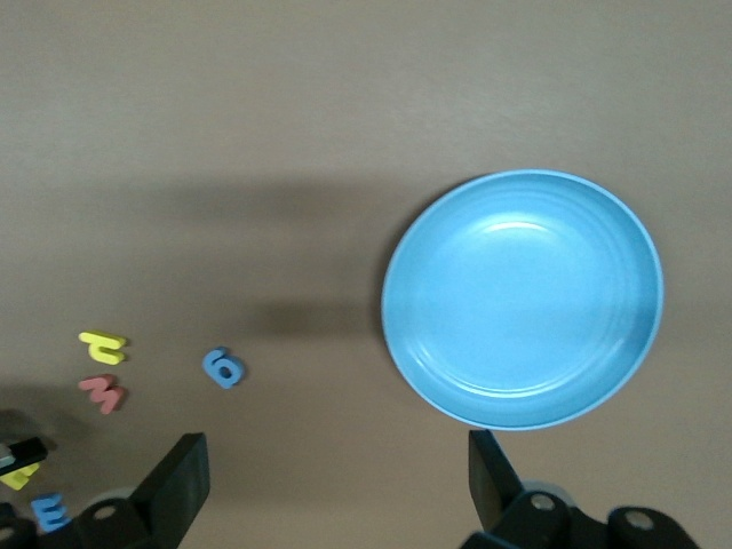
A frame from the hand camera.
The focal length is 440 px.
Is pixel (650, 520) further back in the scene than pixel (333, 18)? Yes or no?
No.

Depth estimate for pixel (228, 296), please. Report lengths in inches.
13.9

Give the depth of pixel (62, 166) relative to the camera. Report lengths in inches.
13.1

is pixel (84, 142) closer than 7in to the camera
Yes or no?
No.

20in: is pixel (278, 239) farther than that from the camera? Yes or no?
No.

What is the distance between the camera and pixel (201, 189), in inches?
13.1

how far apart pixel (333, 18) and pixel (650, 520)
Report lengths in inches.
12.5

